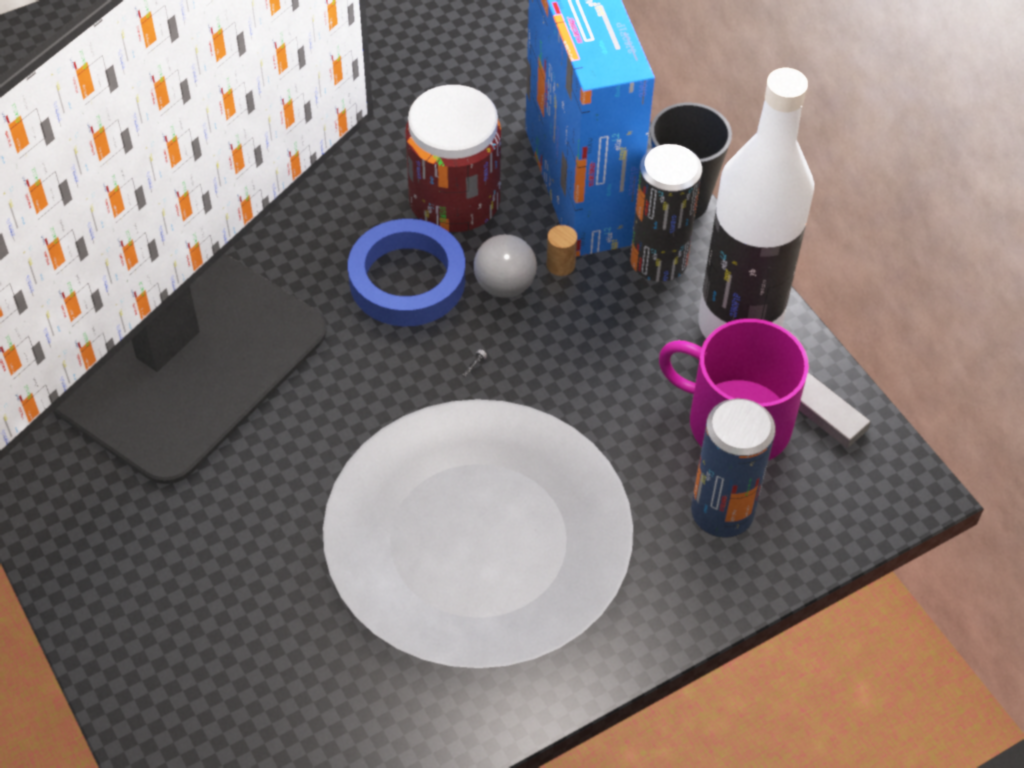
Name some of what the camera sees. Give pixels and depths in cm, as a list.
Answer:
- box (588, 115): 147.1 cm
- ball (505, 266): 155.1 cm

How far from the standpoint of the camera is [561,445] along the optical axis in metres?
1.483

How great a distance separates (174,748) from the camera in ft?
4.392

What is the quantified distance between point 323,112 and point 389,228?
0.454ft

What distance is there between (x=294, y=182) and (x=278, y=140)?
66mm

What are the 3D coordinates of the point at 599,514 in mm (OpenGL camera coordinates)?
(72, -108, -1448)

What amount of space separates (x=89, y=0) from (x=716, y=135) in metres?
0.678

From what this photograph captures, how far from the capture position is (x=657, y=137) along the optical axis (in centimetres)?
161.2

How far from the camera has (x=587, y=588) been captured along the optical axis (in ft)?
4.617

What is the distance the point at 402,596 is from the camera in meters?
1.409

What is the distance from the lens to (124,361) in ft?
5.038

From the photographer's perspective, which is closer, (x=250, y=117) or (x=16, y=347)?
(x=16, y=347)

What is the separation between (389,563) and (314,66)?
0.420 meters

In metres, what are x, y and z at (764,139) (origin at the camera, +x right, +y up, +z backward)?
(0.198, 0.192, -1.374)

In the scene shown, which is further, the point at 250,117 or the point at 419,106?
the point at 419,106

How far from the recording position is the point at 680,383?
59.48 inches

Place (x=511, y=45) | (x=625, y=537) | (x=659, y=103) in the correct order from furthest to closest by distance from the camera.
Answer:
(x=659, y=103)
(x=511, y=45)
(x=625, y=537)

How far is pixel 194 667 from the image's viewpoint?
1.378 metres
